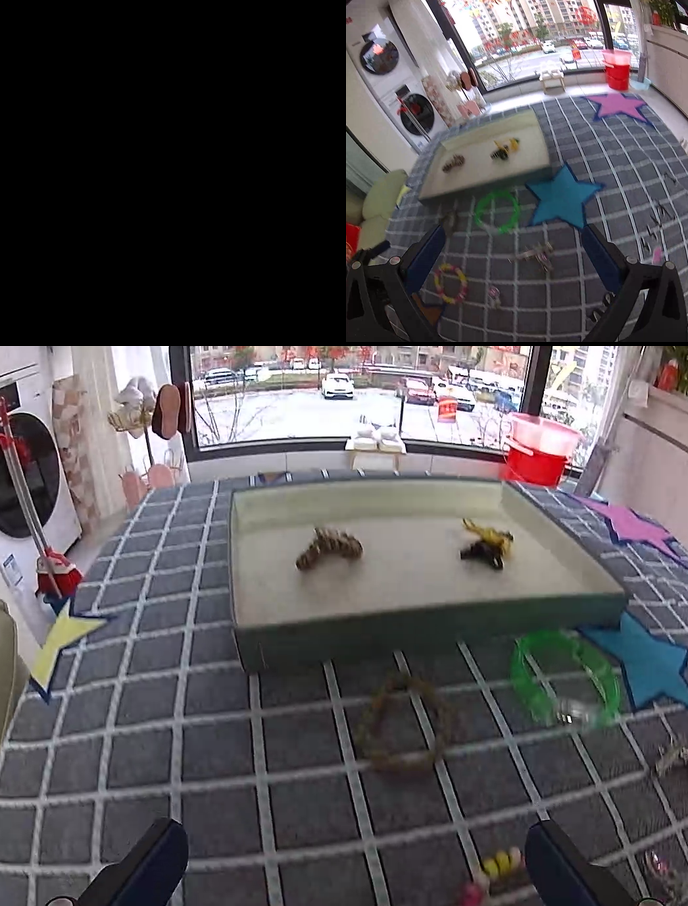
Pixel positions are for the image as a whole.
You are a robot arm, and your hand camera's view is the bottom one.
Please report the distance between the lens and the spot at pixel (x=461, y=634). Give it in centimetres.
About 24.4 centimetres from the camera.
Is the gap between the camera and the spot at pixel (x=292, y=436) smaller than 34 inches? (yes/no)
no
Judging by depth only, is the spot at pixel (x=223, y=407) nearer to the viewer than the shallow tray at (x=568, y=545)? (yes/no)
no
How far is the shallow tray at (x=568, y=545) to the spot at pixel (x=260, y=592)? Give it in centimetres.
That's roughly 27.1 centimetres.
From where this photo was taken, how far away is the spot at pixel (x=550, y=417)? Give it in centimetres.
Roughly 181.0 centimetres from the viewpoint.
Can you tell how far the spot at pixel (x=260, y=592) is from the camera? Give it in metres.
0.281 metres from the camera.
